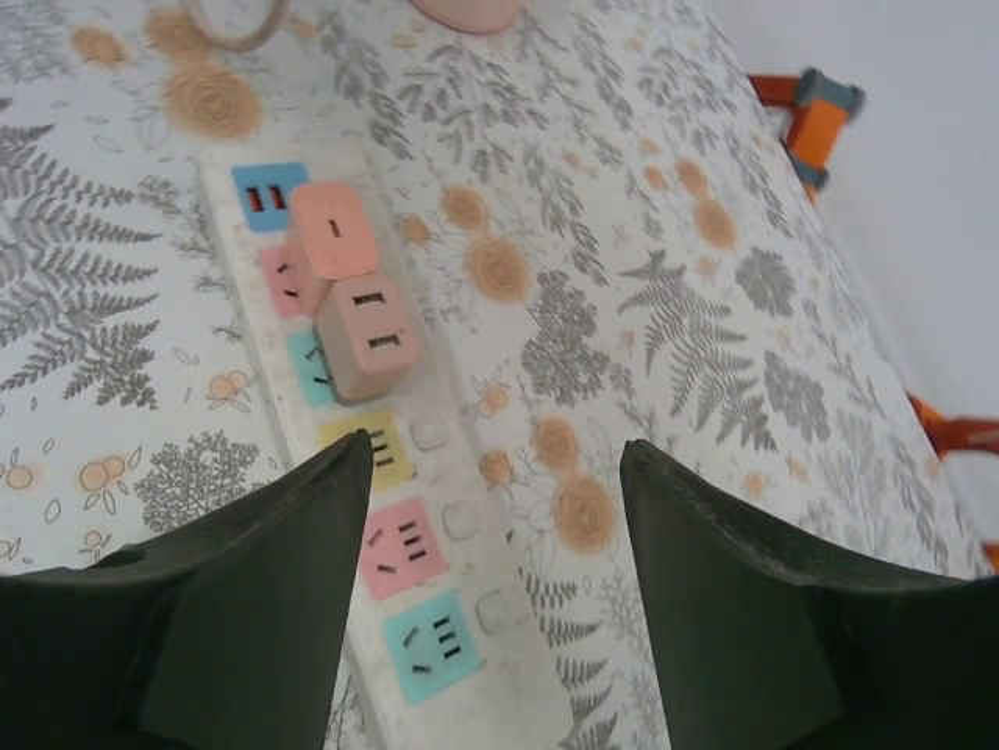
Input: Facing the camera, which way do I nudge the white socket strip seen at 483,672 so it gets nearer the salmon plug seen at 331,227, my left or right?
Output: right
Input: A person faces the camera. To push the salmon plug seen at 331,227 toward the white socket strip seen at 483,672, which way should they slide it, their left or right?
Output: left
